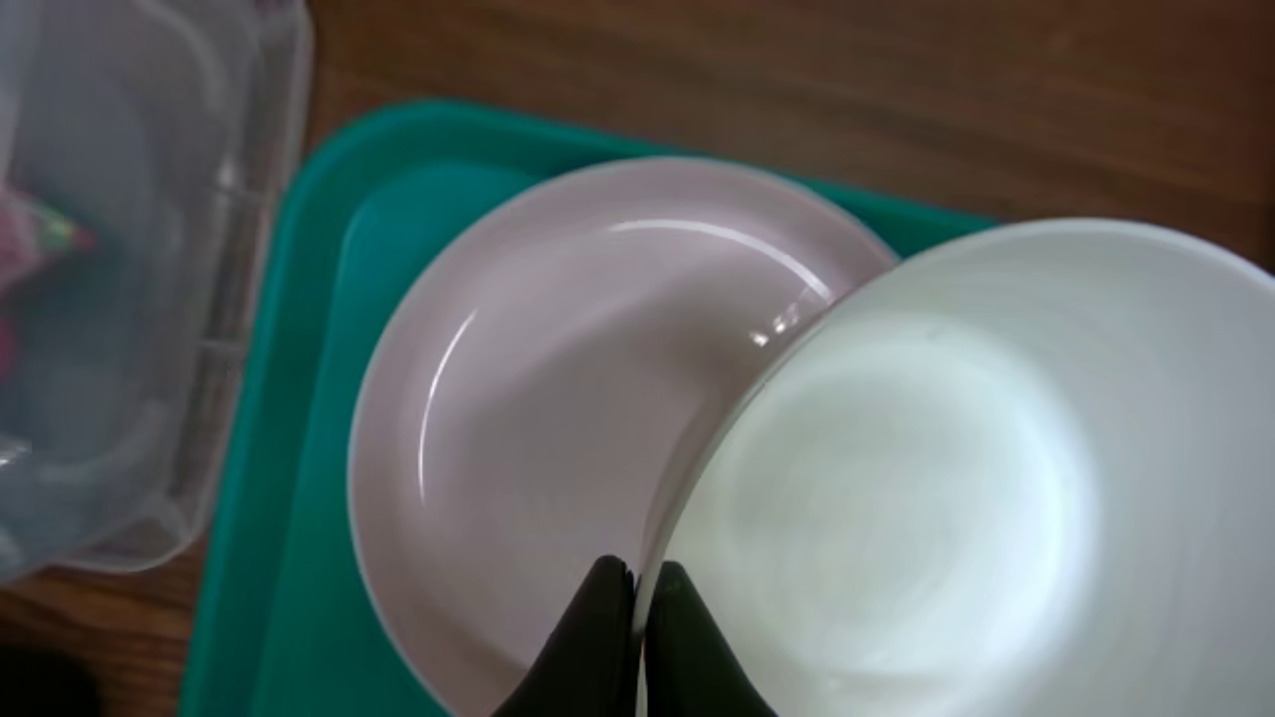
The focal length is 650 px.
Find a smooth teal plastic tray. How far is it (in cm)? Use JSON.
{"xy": [413, 172], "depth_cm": 20.5}
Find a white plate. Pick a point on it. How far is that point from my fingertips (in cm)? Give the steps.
Where the fingertips would meet: pixel (632, 589), depth ≈ 9.5 cm
White plate: pixel (594, 319), depth ≈ 20.6 cm
Forward = object depth - fingertip depth = 20.6 - 9.5 = 11.1 cm
Right of the fingertips ≈ -1.3 cm
Down from the fingertips ≈ -4.7 cm
Distance = √(forward² + right² + down²) = √(11.1² + (-1.3)² + (-4.7)²) = 12.1 cm
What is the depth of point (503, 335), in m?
0.204
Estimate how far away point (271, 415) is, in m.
0.195
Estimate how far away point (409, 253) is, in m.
0.206
